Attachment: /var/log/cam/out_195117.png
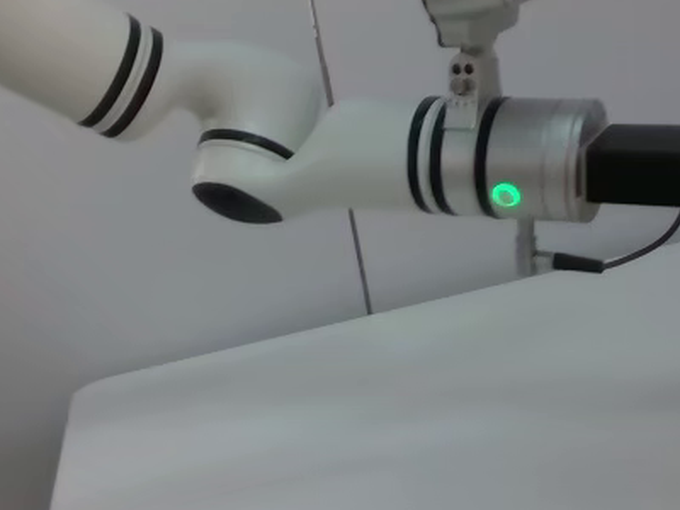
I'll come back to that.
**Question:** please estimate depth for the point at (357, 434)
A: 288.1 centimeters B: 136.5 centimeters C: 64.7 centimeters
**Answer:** C: 64.7 centimeters

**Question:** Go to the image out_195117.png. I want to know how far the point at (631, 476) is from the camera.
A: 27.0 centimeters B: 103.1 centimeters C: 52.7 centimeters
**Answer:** C: 52.7 centimeters

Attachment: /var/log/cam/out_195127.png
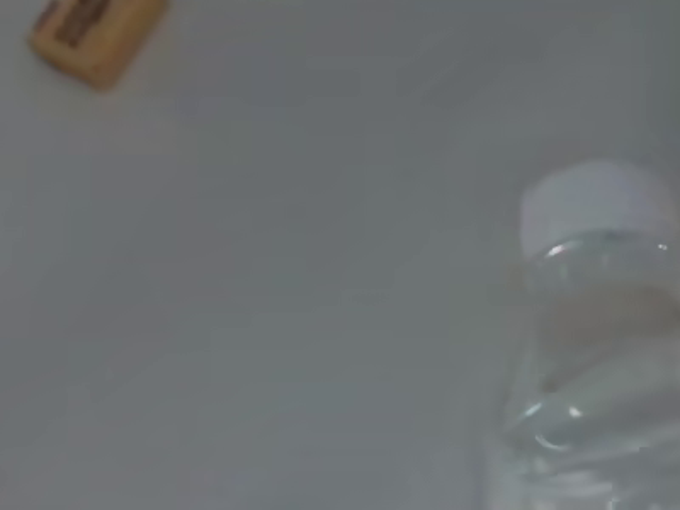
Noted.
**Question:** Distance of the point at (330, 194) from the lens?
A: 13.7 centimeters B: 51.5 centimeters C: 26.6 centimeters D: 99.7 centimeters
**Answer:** C: 26.6 centimeters

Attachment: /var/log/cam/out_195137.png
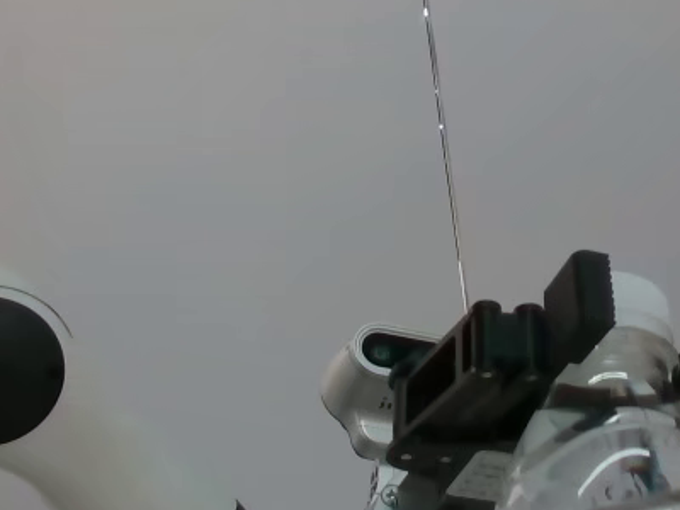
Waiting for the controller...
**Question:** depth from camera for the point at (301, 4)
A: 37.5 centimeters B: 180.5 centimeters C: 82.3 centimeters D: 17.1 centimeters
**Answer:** C: 82.3 centimeters

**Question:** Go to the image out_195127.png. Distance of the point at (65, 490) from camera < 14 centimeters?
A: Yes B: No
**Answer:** B: No

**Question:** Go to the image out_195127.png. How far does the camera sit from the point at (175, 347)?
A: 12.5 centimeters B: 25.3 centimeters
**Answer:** B: 25.3 centimeters

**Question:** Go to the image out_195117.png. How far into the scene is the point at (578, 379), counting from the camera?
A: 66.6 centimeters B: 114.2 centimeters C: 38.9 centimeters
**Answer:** A: 66.6 centimeters

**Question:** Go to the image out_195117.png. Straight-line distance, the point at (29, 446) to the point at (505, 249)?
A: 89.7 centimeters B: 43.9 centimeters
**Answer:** B: 43.9 centimeters

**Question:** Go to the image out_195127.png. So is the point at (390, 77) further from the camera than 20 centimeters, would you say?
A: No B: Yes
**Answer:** B: Yes

